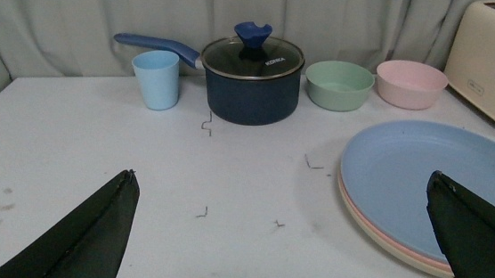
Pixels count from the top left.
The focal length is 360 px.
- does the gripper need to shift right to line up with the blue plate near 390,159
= yes
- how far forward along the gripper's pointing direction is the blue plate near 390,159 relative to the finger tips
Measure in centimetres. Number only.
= 30.1
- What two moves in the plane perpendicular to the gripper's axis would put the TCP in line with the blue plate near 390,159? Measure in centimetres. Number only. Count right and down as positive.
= (19.5, 24.6)
